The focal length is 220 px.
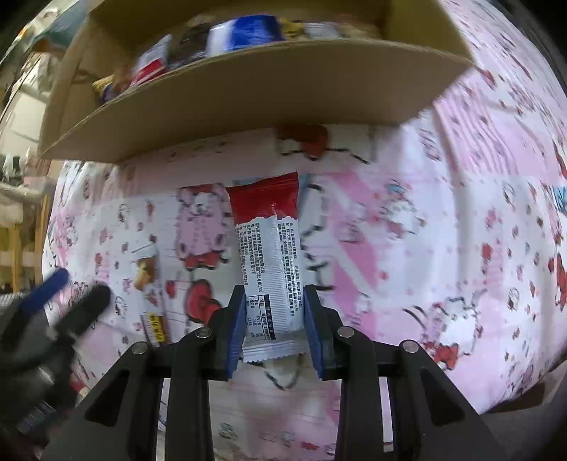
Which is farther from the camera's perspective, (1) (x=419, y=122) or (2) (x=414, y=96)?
(1) (x=419, y=122)

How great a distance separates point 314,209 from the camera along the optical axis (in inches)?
5.17

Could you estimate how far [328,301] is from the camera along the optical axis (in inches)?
4.78

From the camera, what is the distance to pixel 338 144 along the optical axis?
0.441ft

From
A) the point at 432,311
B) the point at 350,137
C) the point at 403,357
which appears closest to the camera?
the point at 403,357

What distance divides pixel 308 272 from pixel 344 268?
0.071 ft

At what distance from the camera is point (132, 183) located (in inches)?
6.46

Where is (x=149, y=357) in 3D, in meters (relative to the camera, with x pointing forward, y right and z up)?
(0.062, -0.046, -0.045)

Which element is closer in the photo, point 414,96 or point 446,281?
point 414,96

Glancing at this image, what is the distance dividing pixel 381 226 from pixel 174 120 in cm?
14.0

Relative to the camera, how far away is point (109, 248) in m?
0.161

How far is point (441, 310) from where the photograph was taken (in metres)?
0.102

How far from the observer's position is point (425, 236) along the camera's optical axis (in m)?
0.112

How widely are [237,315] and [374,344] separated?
0.197 feet

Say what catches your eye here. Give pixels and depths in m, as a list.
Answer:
- cardboard box (248, 92): 0.085 m
- pink cartoon-print bedspread (442, 248): 0.108 m
- red-and-silver snack bar (271, 270): 0.111 m

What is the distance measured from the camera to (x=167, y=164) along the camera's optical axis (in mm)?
159

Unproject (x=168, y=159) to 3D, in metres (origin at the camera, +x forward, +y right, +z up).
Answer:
(0.159, -0.089, 0.064)

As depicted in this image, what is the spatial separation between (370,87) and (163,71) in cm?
13.4
